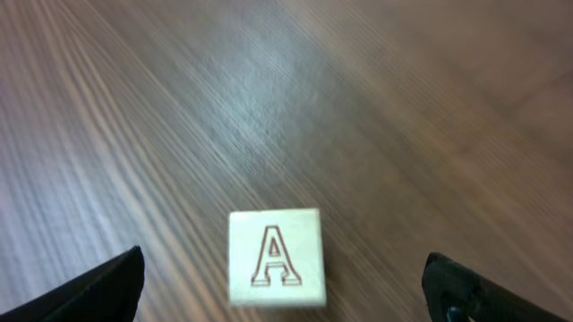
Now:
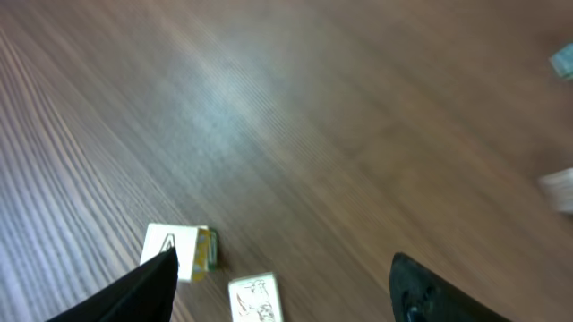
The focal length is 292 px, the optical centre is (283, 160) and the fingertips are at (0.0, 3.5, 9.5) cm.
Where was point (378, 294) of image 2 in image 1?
out of view
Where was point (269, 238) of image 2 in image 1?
[393, 234]
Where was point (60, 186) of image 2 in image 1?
[92, 154]
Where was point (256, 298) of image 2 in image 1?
out of view
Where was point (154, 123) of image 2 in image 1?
[215, 69]
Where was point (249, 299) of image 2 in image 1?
out of view
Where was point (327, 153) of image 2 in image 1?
[472, 110]
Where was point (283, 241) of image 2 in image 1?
[413, 239]
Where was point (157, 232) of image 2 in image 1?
[248, 223]
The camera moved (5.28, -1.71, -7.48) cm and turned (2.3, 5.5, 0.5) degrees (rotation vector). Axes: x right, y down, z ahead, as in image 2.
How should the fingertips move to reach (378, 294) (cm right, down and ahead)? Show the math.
In image 1: out of view, so can't triangulate
Depth by eye ≈ 21.5 cm
Right of the camera = (x − centre x) × depth ÷ focal length = (378 − 283) × 21.5 ÷ 292 = 7.0 cm
Down from the camera = (y − centre y) × depth ÷ focal length = (294 − 160) × 21.5 ÷ 292 = 9.9 cm
Offset = (right, down, depth) − fingertips = (7.0, 9.9, 21.5) − (0.0, 3.5, 9.5) = (7.0, 6.4, 12.0) cm
Would the fingertips close on that exact spot? no
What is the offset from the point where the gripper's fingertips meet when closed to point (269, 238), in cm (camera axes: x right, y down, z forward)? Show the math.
In image 1: (393, 234)
Lens distortion: small
With the camera's turn undone = (393, 234) rotated by (-2.3, -5.5, -0.5) degrees = (364, 243)
Disparity in x = 364 − 269 = 95 px
Pixels from centre = 364 − 283 = 81 px
Depth = (focal length × move right − pixels from centre × move ahead) ÷ disparity = (292 × 5.28 − 81 × (-7.48)) ÷ 95 = (1541.76 − (-605.88)) ÷ 95 = 2147.64 ÷ 95 = 22.6 cm
Right of the camera = (x − centre x) × depth ÷ focal length = (269 − 283) × 22.6 ÷ 292 = -1.1 cm
Down from the camera = (y − centre y) × depth ÷ focal length = (238 − 160) × 22.6 ÷ 292 = 6.0 cm
Offset = (right, down, depth) − fingertips = (-1.1, 6.0, 22.6) − (0.0, 3.5, 9.5) = (-1.1, 2.5, 13.1) cm
Would the fingertips close on that exact spot? no
